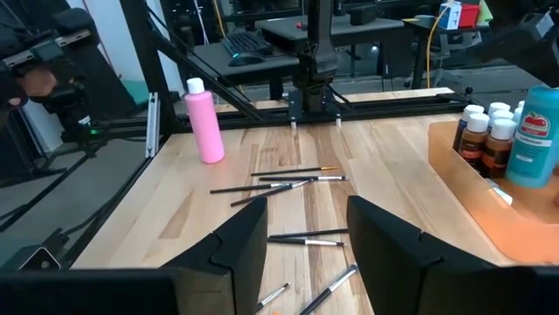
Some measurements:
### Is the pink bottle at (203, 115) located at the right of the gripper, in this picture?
no

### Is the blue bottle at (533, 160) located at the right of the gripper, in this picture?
yes

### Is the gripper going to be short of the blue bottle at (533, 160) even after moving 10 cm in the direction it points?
yes

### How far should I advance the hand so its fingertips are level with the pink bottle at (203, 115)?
41.4 cm

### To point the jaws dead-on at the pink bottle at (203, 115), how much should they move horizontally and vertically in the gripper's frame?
16.2 cm to the left and 5.4 cm down

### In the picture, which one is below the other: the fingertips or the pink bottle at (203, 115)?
the fingertips

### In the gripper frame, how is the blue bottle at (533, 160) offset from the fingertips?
31.4 cm to the right, 7.8 cm down and 24.7 cm forward

